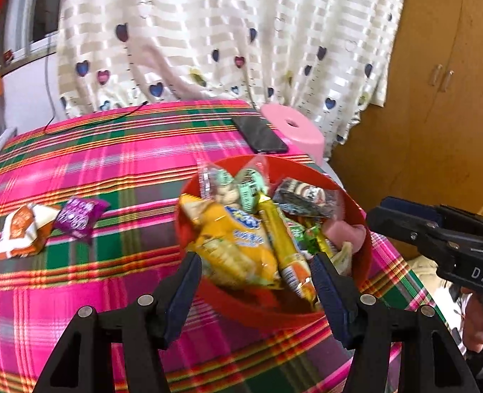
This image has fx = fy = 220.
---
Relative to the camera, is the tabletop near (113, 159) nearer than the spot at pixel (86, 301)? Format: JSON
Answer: {"answer": false}
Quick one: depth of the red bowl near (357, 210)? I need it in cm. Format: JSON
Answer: {"answer_cm": 24.7}
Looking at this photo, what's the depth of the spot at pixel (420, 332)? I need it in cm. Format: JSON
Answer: {"answer_cm": 4.5}
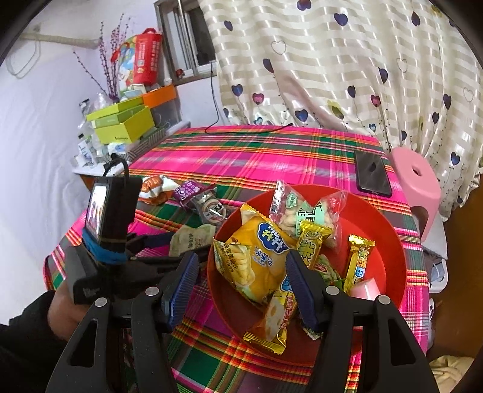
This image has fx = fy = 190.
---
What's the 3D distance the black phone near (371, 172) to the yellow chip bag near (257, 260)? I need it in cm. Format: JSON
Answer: {"answer_cm": 31.8}
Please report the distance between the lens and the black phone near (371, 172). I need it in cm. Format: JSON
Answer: {"answer_cm": 31.4}
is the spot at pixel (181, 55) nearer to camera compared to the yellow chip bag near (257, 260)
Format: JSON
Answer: {"answer": false}
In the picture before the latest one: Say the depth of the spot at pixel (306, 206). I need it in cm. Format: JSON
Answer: {"answer_cm": 24.4}
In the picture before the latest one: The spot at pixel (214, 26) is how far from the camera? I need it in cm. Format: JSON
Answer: {"answer_cm": 51.0}
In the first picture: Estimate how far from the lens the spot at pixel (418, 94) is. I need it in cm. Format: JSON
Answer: {"answer_cm": 59.4}
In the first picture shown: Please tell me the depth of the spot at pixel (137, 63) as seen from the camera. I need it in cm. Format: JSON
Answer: {"answer_cm": 49.4}
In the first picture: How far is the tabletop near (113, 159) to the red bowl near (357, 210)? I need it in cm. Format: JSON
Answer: {"answer_cm": 38.7}
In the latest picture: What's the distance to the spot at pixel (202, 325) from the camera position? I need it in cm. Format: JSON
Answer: {"answer_cm": 17.8}
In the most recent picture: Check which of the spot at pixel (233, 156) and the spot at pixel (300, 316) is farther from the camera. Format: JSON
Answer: {"answer": "spot at pixel (233, 156)"}
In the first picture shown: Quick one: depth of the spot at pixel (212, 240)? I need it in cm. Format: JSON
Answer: {"answer_cm": 18.4}
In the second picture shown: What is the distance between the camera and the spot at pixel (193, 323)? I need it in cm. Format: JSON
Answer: {"answer_cm": 18.1}
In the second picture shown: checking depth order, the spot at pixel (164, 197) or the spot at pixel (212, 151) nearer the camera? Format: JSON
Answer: {"answer": "spot at pixel (164, 197)"}
